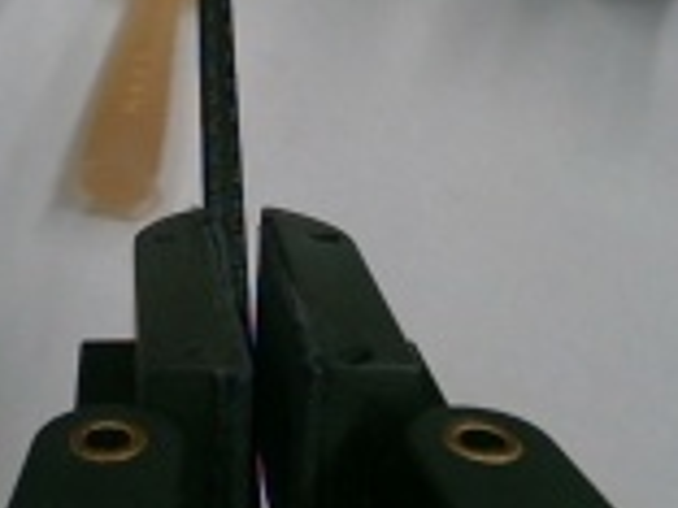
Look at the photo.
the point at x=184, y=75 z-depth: 23.6 cm
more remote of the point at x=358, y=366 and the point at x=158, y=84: the point at x=158, y=84
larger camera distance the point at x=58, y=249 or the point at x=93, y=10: the point at x=93, y=10
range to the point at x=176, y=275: 8.9 cm
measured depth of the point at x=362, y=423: 7.8 cm
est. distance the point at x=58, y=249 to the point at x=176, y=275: 12.2 cm
